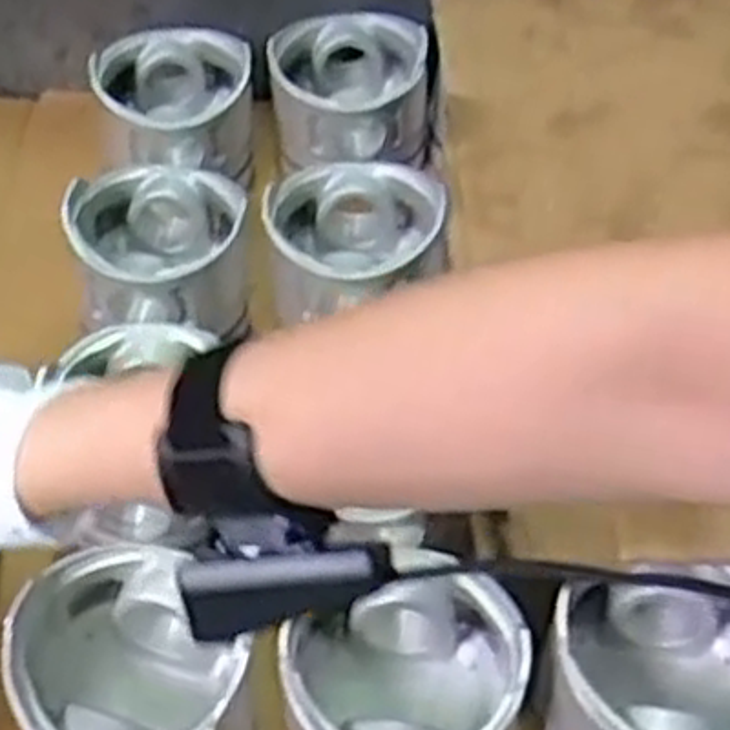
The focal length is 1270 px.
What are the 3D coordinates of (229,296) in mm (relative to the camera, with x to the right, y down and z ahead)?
(-82, -41, 756)

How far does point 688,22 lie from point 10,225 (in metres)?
0.50

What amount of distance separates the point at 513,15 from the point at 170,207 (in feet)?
0.89

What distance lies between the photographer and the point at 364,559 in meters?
0.43

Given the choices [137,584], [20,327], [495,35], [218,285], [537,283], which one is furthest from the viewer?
[20,327]

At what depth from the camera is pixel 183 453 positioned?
40.6 cm

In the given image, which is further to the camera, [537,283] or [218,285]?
[218,285]

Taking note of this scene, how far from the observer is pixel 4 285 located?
91.1 centimetres

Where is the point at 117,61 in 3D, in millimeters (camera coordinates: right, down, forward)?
(-167, -206, 838)

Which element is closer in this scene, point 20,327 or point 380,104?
point 380,104

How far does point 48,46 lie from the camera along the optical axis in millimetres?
905

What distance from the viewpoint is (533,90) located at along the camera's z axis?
77.7 centimetres

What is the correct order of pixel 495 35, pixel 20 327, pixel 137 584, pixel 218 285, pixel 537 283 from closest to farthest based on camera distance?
pixel 537 283 → pixel 137 584 → pixel 218 285 → pixel 495 35 → pixel 20 327

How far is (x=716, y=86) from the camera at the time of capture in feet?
2.61

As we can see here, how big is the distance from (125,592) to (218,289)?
222mm

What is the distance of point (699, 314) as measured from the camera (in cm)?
33.3

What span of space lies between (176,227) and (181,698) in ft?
1.00

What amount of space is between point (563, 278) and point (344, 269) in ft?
1.20

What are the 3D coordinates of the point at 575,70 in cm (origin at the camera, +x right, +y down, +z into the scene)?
(13.3, -18.7, 79.4)

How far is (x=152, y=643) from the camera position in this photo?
0.60 meters

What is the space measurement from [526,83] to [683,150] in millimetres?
105

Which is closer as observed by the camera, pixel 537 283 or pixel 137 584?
pixel 537 283

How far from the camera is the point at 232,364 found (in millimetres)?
411
